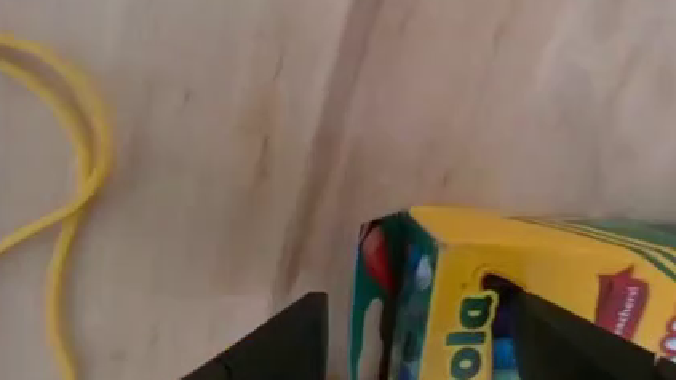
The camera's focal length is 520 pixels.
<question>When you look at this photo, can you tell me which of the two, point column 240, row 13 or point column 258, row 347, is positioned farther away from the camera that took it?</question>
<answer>Point column 240, row 13.</answer>
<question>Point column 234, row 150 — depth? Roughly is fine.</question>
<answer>0.11 meters.</answer>
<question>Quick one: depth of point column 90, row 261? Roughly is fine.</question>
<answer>0.11 meters.</answer>
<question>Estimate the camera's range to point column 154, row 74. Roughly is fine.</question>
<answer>0.11 meters.</answer>
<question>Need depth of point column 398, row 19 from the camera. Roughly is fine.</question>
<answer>0.11 meters.</answer>
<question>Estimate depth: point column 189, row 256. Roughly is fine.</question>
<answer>0.11 meters.</answer>
